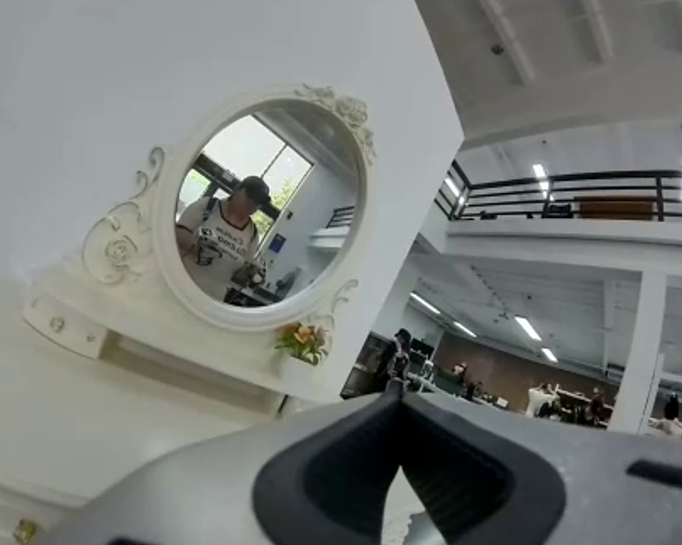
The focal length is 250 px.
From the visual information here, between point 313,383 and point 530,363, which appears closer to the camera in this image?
point 313,383

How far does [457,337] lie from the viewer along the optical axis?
5946 mm

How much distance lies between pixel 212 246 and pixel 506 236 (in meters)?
2.97

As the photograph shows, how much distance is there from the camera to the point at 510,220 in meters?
2.53

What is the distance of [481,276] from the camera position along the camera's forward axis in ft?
12.46

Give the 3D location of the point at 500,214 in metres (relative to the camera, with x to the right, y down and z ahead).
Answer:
(2.229, -0.854, 3.078)

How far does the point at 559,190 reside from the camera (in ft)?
7.83

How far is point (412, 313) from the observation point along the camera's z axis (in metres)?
5.50

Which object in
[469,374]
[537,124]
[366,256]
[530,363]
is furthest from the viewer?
[469,374]

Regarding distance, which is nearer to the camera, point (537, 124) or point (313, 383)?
point (313, 383)

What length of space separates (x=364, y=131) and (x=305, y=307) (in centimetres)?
53.5

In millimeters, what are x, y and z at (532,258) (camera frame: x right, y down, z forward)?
(1994, -155, 2175)

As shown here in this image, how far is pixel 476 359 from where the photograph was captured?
573.3cm

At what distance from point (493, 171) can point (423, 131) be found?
4.89 m

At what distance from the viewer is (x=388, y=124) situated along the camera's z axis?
0.76 meters

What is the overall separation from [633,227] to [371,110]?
2.54 m

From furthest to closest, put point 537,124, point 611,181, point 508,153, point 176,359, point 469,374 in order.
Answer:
point 469,374, point 508,153, point 537,124, point 611,181, point 176,359

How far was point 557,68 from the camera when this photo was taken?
2.55 metres

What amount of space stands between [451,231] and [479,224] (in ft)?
1.44

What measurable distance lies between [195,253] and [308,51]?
23.88 inches

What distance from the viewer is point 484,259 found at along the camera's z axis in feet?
9.19

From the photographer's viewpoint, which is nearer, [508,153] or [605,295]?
[605,295]

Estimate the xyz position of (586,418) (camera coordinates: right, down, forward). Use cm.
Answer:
(334.0, 216.7, 222.4)
